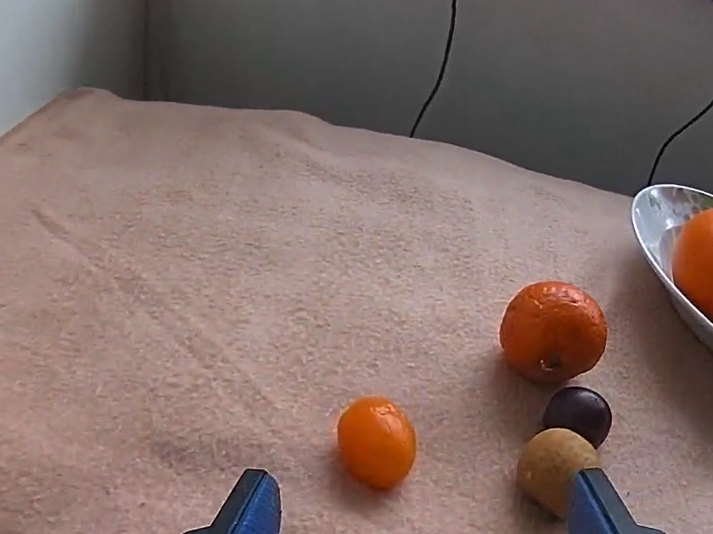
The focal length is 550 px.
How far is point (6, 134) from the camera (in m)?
0.24
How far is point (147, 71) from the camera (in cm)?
41.8
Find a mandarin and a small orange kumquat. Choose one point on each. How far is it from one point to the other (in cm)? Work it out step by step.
Mandarin: at (552, 331), depth ≈ 19.1 cm
Small orange kumquat: at (377, 442), depth ≈ 15.9 cm
Gap in the image plane ≈ 6.8 cm
Depth gap = 19.1 − 15.9 = 3.2 cm
Distance = √(gap in the image plane² + depth gap²) = √(6.8² + 3.2²) = 7.5 cm
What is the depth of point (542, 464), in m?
0.16
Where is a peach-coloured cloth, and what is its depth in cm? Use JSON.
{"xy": [79, 324], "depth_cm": 17.4}
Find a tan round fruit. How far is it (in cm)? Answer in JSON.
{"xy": [554, 460], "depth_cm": 16.2}
